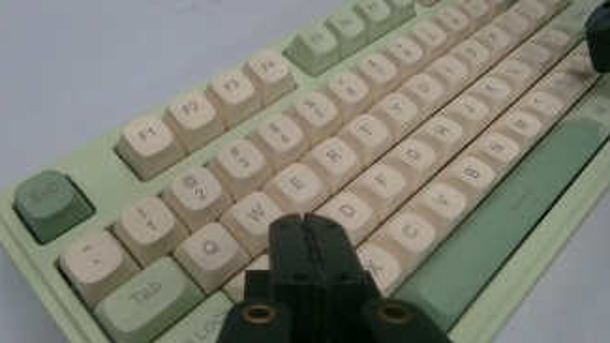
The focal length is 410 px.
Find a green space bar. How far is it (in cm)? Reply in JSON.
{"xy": [447, 280], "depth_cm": 12.5}
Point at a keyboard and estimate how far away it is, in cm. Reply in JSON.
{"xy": [423, 120], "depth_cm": 16.6}
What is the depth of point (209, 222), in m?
0.133
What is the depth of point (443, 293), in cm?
12.3
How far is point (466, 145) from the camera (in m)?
0.162
